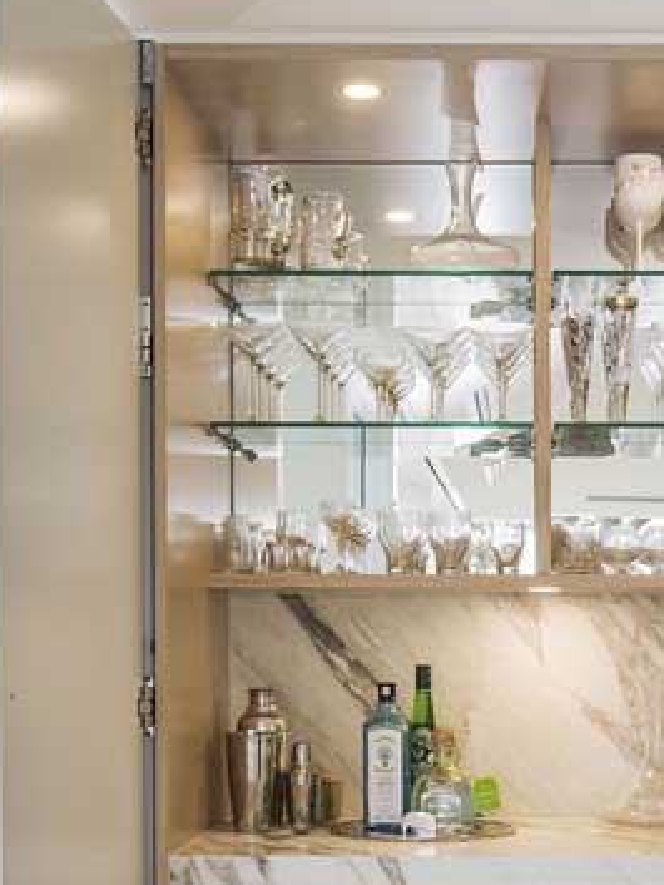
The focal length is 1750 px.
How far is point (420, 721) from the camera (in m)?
3.247
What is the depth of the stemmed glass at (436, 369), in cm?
312.5
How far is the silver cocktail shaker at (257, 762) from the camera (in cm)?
312.5
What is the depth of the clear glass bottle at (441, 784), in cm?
314.3
